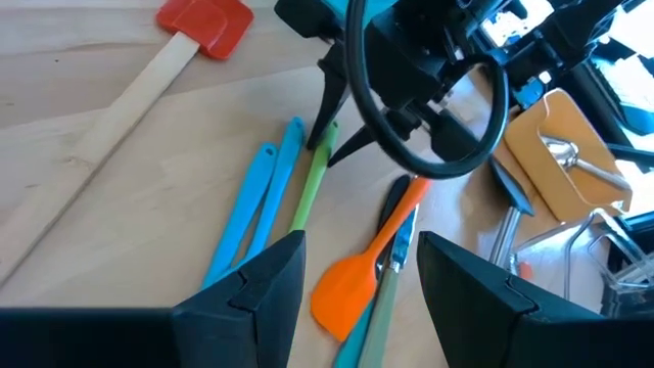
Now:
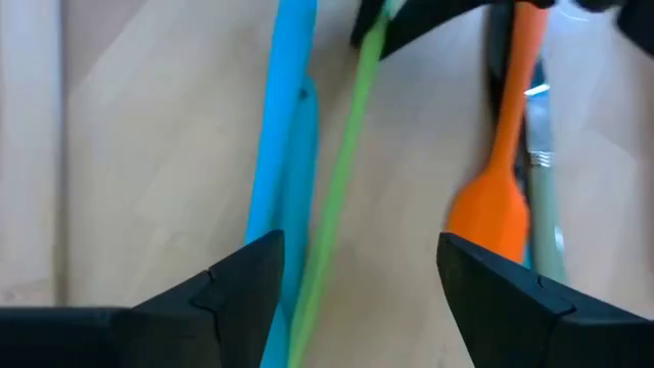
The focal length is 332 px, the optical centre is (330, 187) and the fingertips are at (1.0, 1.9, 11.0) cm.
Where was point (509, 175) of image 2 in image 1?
[373, 261]
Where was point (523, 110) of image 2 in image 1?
[396, 232]
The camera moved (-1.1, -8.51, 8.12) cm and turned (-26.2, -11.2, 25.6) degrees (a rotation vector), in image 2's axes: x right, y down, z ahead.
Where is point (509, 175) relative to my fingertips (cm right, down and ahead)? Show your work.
Match in image 1: (373, 261)
Lens distortion: small
Without the rotation = (373, 261) rotated by (26.2, 11.2, -25.6) degrees = (437, 67)
Shift in y = 67 - 175 = -108 px
Pixels from centre = 67 - 187 = -120 px
Depth = (focal length * move down - pixels from centre * move ahead) / shift = (332 * (-8.51) - (-120) * 8.12) / (-108) = (-2825.32 - (-974.4)) / (-108) = -1850.92 / (-108) = 17.1 cm
Right of the camera = (x - centre x) * depth / focal length = (509 - 330) * 17.1 / 332 = 9.2 cm
Down from the camera = (y - centre y) * depth / focal length = (175 - 187) * 17.1 / 332 = -0.6 cm
From the fingertips = (right, down, depth) - fingertips = (9.2, -0.6, 17.1) - (1.0, 1.9, 11.0) = (8.2, -2.5, 6.1) cm
Is that point where the fingertips would close? no
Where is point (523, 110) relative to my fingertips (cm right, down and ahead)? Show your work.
Match in image 1: (396, 232)
Lens distortion: small
Without the rotation = (396, 232) rotated by (26.2, 11.2, -25.6) degrees = (451, 24)
Shift in y = 24 - 110 = -86 px
Pixels from centre = 24 - 187 = -163 px
Depth = (focal length * move down - pixels from centre * move ahead) / shift = (332 * (-8.51) - (-163) * 8.12) / (-86) = (-2825.32 - (-1323.56)) / (-86) = -1501.76 / (-86) = 17.5 cm
Right of the camera: about 10.3 cm
Down from the camera: about -4.1 cm
From the fingertips = (right, down, depth) - fingertips = (10.3, -4.1, 17.5) - (1.0, 1.9, 11.0) = (9.3, -6.0, 6.5) cm
Is that point where the fingertips would close? no
